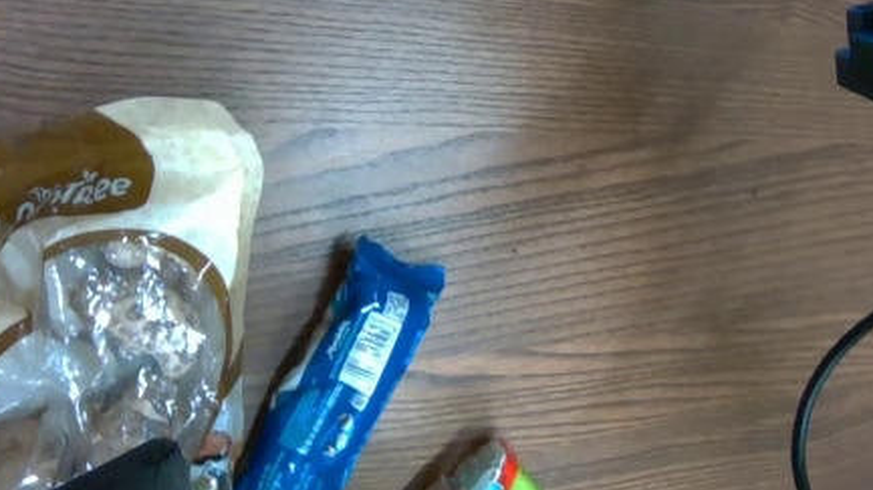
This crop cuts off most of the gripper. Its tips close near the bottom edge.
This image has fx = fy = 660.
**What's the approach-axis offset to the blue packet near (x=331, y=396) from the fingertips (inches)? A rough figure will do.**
6in more.

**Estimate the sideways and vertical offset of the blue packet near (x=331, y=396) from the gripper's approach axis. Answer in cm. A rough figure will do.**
Move the gripper 9cm to the left and 12cm down.

